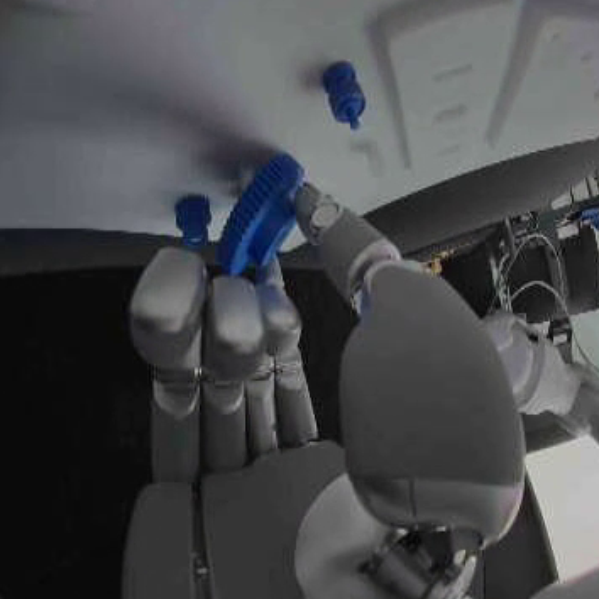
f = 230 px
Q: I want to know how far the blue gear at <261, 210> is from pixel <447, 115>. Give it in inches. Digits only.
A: 4.2
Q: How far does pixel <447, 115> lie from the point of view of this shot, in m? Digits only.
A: 0.092
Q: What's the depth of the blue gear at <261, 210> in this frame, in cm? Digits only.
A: 10.2
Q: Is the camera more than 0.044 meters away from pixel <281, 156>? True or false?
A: true
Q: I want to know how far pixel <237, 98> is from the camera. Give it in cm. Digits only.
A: 7.6
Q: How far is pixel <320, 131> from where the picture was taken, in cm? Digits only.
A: 10.4
